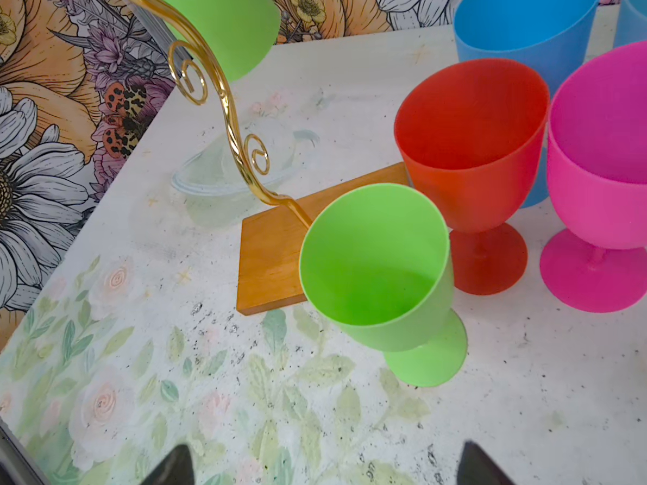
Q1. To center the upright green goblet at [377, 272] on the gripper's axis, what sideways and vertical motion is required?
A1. right: 4.1 centimeters; down: 4.3 centimeters

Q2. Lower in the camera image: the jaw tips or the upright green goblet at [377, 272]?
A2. the jaw tips

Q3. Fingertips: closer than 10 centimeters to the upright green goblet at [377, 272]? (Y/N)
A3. N

